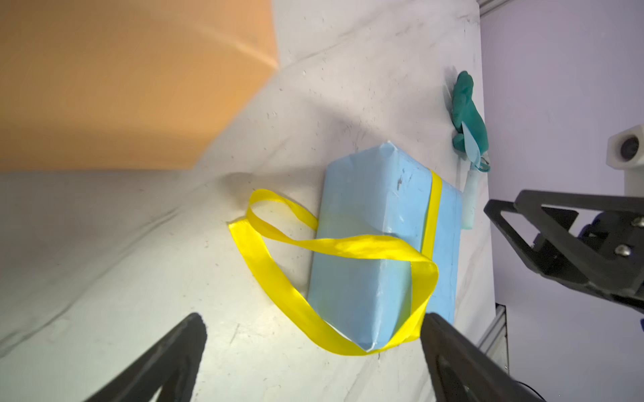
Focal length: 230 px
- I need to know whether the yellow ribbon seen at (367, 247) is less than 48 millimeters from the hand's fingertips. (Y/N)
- N.
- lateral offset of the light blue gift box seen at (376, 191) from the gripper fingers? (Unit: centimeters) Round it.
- Right by 4 centimeters.
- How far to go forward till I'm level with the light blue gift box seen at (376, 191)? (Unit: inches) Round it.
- Around 3 inches.
